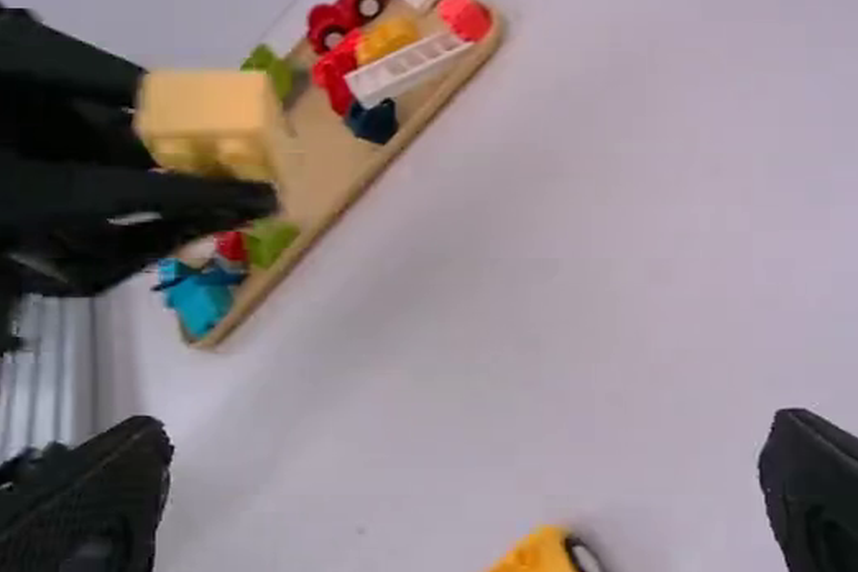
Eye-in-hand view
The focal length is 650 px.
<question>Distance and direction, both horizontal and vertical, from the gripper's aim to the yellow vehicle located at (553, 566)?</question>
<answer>Right: 1.4 inches; down: 6.9 inches</answer>
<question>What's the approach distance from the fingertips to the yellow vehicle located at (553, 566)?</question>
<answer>4.1 inches</answer>
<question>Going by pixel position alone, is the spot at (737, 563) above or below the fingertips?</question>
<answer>Below</answer>
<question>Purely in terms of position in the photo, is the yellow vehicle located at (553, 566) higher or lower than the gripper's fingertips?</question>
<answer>Lower</answer>
